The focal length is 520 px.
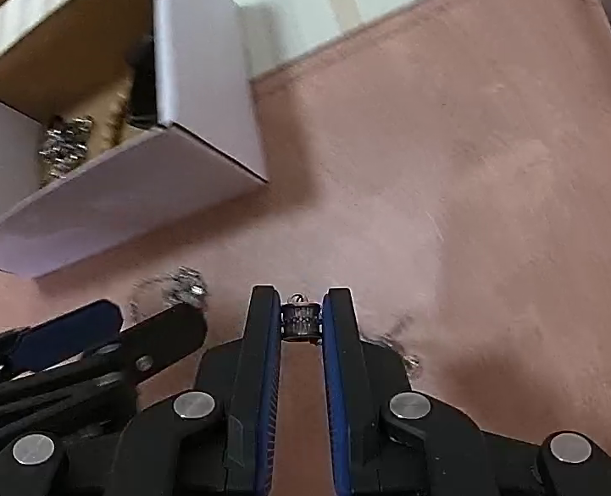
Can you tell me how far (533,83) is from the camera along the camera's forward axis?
0.193 metres

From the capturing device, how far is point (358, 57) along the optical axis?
0.767ft

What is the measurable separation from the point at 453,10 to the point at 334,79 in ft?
0.216

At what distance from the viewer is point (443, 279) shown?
196 mm

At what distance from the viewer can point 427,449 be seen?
71 mm

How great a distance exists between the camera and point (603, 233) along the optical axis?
17.1cm

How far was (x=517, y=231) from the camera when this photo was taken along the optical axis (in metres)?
0.186

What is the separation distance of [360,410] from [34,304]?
0.284 metres

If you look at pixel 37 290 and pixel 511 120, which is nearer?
pixel 511 120

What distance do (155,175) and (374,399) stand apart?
0.157 metres

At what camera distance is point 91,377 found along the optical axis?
147 mm

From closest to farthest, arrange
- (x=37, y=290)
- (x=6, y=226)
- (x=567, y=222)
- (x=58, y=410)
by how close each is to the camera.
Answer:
(x=58, y=410) → (x=567, y=222) → (x=6, y=226) → (x=37, y=290)

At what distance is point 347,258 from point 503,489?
6.00 inches

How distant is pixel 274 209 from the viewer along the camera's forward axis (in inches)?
9.30

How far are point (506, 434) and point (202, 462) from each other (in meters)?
0.137

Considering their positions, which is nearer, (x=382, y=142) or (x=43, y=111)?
(x=382, y=142)

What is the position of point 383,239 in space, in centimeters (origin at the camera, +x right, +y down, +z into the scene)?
(3.1, -0.3, 21.0)

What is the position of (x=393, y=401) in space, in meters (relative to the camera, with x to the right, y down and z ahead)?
(0.014, 0.025, 0.081)

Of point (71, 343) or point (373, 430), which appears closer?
point (373, 430)

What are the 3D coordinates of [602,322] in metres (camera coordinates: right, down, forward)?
(0.105, 0.030, 0.165)

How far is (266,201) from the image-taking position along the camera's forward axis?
23.9cm

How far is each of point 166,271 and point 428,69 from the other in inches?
6.23

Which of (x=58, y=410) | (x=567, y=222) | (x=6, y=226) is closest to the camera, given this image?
(x=58, y=410)
